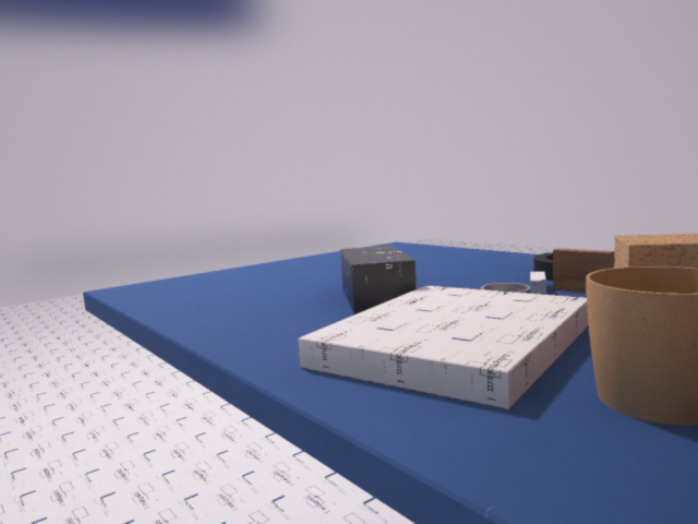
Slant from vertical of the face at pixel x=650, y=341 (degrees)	5
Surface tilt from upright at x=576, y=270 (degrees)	0
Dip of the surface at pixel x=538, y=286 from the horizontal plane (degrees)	89
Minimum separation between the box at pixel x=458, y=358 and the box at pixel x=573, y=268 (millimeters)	124
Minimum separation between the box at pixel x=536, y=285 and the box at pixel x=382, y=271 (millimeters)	142
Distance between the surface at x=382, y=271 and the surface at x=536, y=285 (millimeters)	189
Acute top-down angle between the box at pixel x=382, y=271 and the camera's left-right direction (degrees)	84
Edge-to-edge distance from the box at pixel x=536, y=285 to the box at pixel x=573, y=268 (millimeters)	8
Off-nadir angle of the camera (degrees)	81
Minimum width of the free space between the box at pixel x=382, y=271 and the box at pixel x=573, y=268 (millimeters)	176
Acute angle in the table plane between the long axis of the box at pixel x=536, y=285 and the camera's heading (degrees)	18
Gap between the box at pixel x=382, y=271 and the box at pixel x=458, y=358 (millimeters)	4
